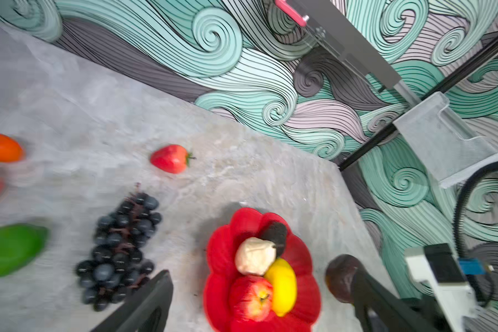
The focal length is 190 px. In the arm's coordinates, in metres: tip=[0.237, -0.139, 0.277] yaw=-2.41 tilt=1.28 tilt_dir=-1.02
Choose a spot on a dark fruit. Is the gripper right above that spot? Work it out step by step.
Dark fruit: pixel (85, 266)
Spot straight below the gripper: (160, 329)
Gap right in the image ≈ -0.115 m
Gap up in the image ≈ 0.050 m
Image right, in the arm's axes = (cos(yaw), sin(yaw)) = (cos(-2.41), sin(-2.41)) = (-0.744, -0.668)
Image up, in the arm's axes = (-sin(yaw), cos(yaw)) = (0.668, -0.744)
Move = gap right × image right + gap up × image up = -0.115 × (-0.744, -0.668) + 0.050 × (0.668, -0.744) = (0.119, 0.040) m
New position = tip + move = (0.237, -0.139) + (0.119, 0.040) = (0.356, -0.099) m
Distance to move = √(0.119² + 0.040²) = 0.126 m
Lined up (within 0.02 m)? 0.126 ≥ 0.02, so no
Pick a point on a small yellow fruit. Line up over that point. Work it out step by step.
Small yellow fruit: pixel (279, 274)
Spot straight below the gripper: (160, 329)
Gap right in the image ≈ 0.168 m
Gap up in the image ≈ 0.076 m
Image right, in the arm's axes = (cos(yaw), sin(yaw)) = (cos(-2.41), sin(-2.41)) = (-0.744, -0.668)
Image up, in the arm's axes = (-sin(yaw), cos(yaw)) = (0.668, -0.744)
Move = gap right × image right + gap up × image up = 0.168 × (-0.744, -0.668) + 0.076 × (0.668, -0.744) = (-0.074, -0.169) m
New position = tip + move = (0.237, -0.139) + (-0.074, -0.169) = (0.163, -0.308) m
Distance to move = √((-0.074)² + (-0.169)²) = 0.184 m
Lined up to begin with (within 0.02 m)? 0.184 ≥ 0.02, so no
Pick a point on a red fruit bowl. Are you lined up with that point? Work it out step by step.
Red fruit bowl: pixel (249, 222)
Spot straight below the gripper: (160, 329)
Gap right in the image ≈ 0.117 m
Gap up in the image ≈ 0.175 m
Image right, in the arm's axes = (cos(yaw), sin(yaw)) = (cos(-2.41), sin(-2.41)) = (-0.744, -0.668)
Image up, in the arm's axes = (-sin(yaw), cos(yaw)) = (0.668, -0.744)
Move = gap right × image right + gap up × image up = 0.117 × (-0.744, -0.668) + 0.175 × (0.668, -0.744) = (0.030, -0.208) m
New position = tip + move = (0.237, -0.139) + (0.030, -0.208) = (0.267, -0.347) m
Distance to move = √(0.030² + (-0.208)²) = 0.210 m
Lined up (within 0.02 m)? 0.210 ≥ 0.02, so no
